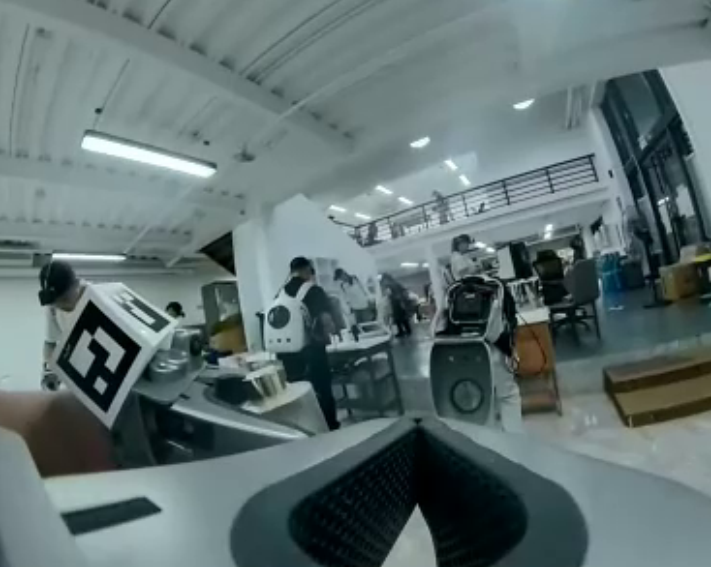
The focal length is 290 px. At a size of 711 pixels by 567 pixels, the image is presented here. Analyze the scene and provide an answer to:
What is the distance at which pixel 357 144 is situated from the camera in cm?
296.3

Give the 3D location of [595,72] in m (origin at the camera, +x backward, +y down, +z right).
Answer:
(-1.616, -1.841, 1.953)

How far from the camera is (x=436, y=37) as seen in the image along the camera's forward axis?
1.580 metres

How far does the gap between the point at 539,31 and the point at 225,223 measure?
14.536 feet

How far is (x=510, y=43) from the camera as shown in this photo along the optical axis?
169.1cm

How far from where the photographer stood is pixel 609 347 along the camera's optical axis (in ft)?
6.369

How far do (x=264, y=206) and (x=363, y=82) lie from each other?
87.17 inches

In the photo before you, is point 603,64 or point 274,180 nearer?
point 603,64

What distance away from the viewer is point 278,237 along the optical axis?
407.0cm

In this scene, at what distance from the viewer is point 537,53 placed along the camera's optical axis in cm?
172.7

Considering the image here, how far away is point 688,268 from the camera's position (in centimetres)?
218.1

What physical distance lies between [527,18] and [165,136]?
10.382ft

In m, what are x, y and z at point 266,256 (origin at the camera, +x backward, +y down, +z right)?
(-3.841, -0.347, -1.166)

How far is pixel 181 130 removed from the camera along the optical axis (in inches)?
94.31

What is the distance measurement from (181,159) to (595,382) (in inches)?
157.09

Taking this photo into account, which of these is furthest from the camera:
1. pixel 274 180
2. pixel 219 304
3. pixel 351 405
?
pixel 219 304

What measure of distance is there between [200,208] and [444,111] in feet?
10.594

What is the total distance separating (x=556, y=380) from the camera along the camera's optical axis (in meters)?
1.905

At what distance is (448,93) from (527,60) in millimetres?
783

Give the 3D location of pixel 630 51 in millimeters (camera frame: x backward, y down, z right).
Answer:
(-1375, -2035, 2227)

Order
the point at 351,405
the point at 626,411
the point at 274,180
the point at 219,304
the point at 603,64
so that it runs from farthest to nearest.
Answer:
the point at 219,304 → the point at 274,180 → the point at 351,405 → the point at 603,64 → the point at 626,411

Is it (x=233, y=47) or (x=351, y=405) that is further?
(x=351, y=405)

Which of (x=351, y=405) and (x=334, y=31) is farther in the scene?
(x=351, y=405)
